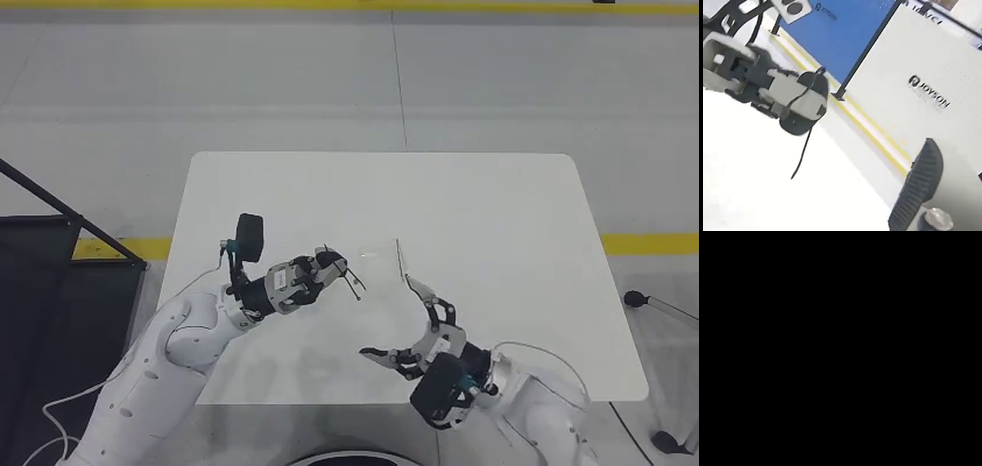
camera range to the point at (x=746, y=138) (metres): 0.501
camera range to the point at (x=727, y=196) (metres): 0.382
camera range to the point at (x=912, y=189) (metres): 0.104
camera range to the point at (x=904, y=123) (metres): 1.751
